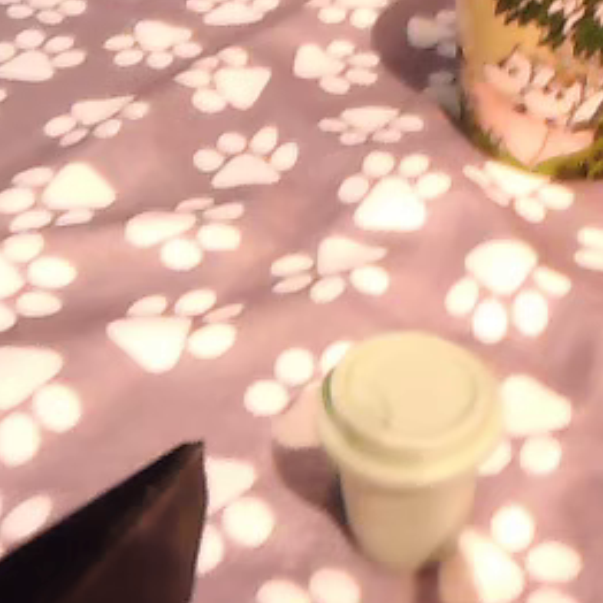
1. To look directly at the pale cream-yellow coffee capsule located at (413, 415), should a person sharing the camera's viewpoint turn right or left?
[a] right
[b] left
[a] right
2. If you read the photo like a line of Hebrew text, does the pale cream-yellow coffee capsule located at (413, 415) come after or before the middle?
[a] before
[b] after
[a] before
